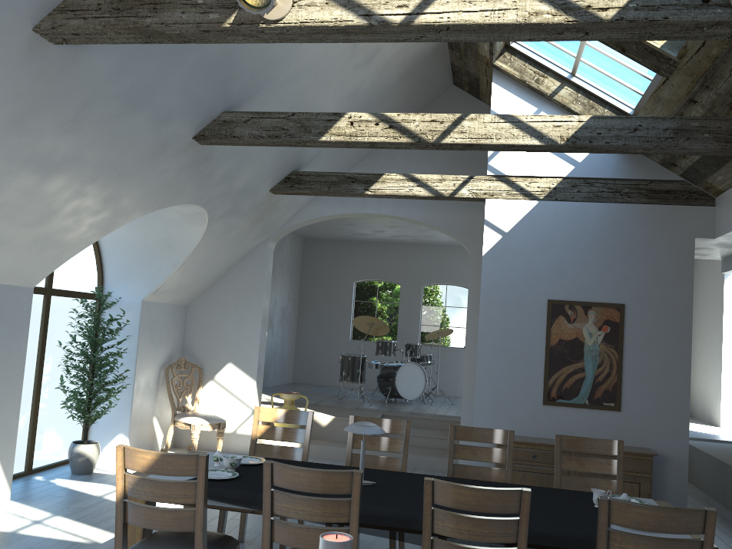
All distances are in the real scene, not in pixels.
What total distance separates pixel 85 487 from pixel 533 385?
440 cm

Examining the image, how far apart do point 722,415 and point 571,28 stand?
9.64 metres

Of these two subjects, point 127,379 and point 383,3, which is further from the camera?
point 127,379

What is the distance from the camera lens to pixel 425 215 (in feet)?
27.6

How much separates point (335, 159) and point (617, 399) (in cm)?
405

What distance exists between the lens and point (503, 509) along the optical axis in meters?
2.94

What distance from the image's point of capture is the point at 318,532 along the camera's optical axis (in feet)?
10.2

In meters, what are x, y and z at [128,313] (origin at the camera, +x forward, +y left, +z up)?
(7.73, 2.69, -0.44)

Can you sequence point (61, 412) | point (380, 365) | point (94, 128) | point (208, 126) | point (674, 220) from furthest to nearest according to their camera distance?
1. point (380, 365)
2. point (61, 412)
3. point (674, 220)
4. point (208, 126)
5. point (94, 128)

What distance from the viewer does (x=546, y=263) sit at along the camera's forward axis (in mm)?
6864

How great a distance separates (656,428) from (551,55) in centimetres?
379

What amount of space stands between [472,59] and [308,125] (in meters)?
2.76

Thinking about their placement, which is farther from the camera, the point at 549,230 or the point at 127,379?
the point at 127,379

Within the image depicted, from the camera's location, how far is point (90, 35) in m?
3.63

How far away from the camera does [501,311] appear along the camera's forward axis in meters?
6.90

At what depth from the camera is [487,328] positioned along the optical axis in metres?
6.90

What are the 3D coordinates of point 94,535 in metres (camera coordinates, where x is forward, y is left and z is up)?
(5.03, 2.00, -1.93)

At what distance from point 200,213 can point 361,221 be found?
4654 mm

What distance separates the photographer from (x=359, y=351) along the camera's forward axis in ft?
44.7

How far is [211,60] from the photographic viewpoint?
15.9ft

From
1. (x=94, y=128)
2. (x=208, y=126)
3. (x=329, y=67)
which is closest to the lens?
(x=94, y=128)

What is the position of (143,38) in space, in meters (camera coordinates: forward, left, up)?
(3.62, 1.18, 1.25)
